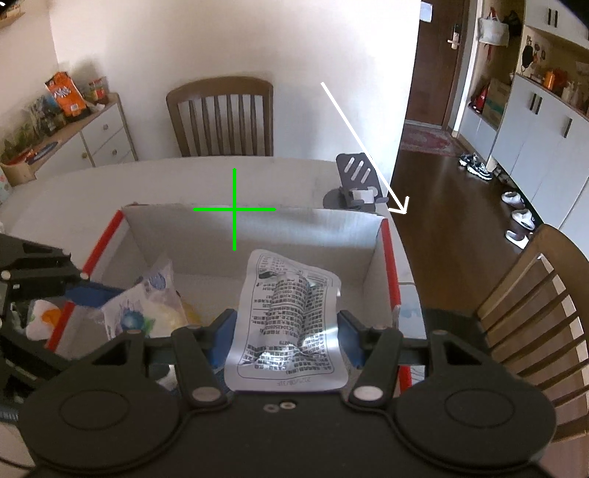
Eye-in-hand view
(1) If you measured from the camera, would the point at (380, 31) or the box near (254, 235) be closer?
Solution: box near (254, 235)
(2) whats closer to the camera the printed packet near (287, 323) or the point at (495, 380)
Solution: point at (495, 380)
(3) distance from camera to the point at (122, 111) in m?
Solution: 0.997
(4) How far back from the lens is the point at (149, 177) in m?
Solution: 0.488
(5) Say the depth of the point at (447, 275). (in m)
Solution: 1.231
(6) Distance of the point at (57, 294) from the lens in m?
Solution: 0.128
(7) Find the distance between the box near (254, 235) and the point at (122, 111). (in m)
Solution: 1.224
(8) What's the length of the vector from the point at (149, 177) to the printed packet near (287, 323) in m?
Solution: 0.482
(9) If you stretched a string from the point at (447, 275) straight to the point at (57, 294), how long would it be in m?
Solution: 1.467
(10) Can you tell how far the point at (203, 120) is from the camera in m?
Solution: 1.043
